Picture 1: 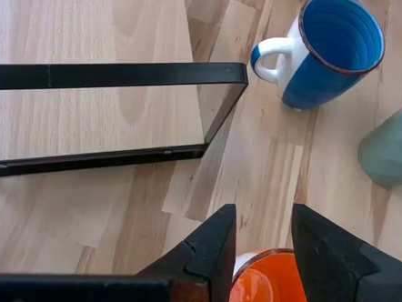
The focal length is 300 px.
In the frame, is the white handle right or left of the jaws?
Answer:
right
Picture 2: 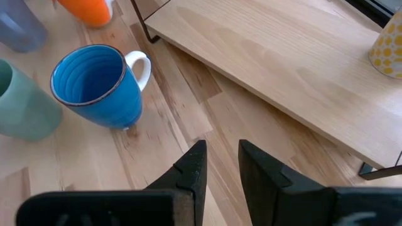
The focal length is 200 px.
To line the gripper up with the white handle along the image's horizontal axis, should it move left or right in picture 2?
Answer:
left
